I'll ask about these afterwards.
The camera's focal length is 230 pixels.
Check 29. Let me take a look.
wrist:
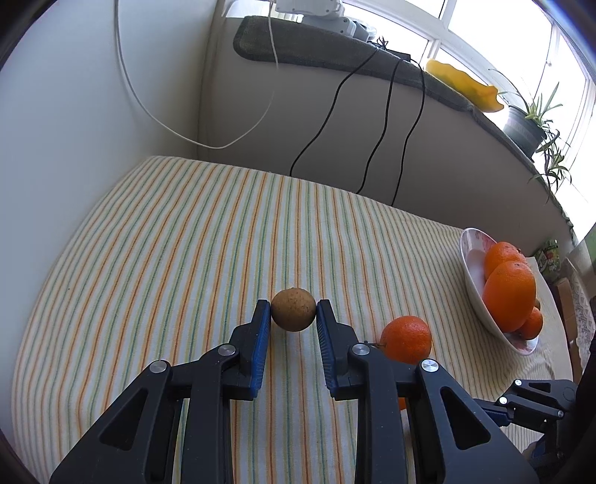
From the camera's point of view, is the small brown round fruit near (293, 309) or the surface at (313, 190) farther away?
My answer is the surface at (313, 190).

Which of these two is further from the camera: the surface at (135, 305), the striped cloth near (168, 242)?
The striped cloth near (168, 242), by depth.

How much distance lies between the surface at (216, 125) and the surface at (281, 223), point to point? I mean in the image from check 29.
About 28 cm.

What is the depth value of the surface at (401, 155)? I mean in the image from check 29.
Close to 36 cm.

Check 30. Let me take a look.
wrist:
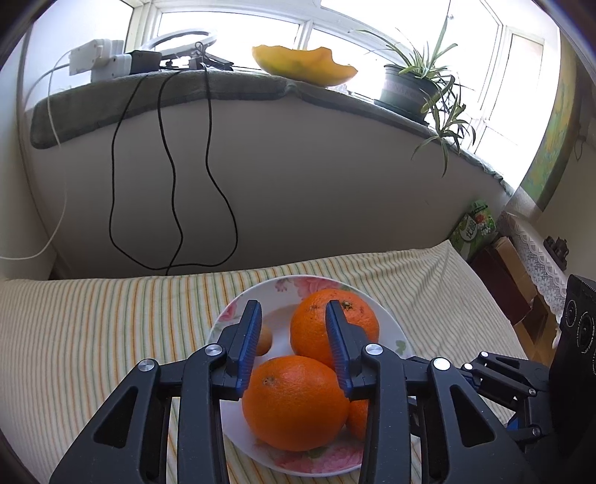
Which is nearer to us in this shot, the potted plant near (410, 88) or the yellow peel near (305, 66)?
The yellow peel is closest.

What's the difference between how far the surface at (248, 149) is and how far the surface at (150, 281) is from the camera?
11 cm farther.

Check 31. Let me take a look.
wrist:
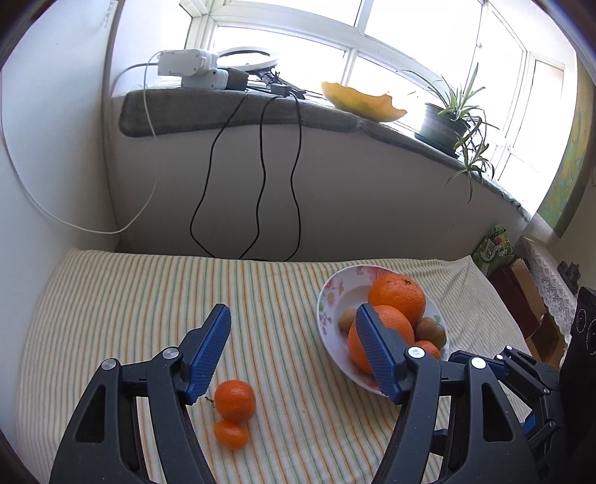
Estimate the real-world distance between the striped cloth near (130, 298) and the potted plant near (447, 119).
roughly 71 cm

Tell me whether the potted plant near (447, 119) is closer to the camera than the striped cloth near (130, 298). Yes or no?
No

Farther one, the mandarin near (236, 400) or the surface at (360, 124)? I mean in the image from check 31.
The surface at (360, 124) sits farther back.

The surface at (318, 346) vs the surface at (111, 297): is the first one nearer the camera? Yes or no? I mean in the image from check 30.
Yes

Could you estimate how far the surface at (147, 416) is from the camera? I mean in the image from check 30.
That's 4 cm.

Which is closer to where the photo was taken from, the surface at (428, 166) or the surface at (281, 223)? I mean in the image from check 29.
The surface at (281, 223) is in front.

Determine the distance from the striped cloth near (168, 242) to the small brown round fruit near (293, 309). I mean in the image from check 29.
Around 10 cm.

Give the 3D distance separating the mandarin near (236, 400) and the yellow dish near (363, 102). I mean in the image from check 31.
Close to 46 cm.

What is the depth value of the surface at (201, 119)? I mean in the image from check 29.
The surface at (201, 119) sits about 34 cm away.

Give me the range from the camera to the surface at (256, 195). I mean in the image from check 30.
Somewhere near 37 cm.

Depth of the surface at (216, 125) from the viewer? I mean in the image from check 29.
The camera is 34 cm from the surface at (216, 125).

